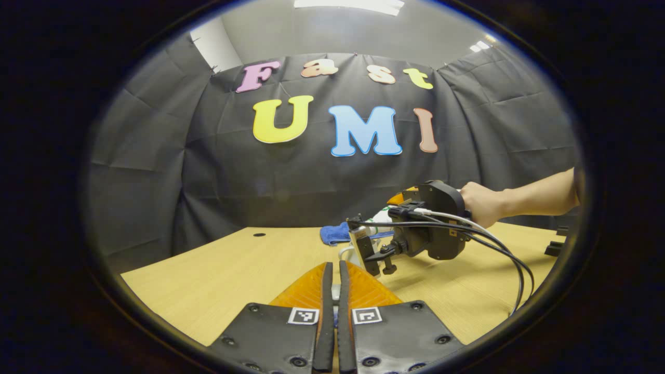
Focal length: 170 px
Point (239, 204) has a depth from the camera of 77.8 cm.
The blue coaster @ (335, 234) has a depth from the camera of 59.3 cm.
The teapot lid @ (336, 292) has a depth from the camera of 8.3 cm.
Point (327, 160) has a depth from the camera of 78.9 cm.
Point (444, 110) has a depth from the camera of 78.1 cm.
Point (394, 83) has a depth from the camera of 79.1 cm.
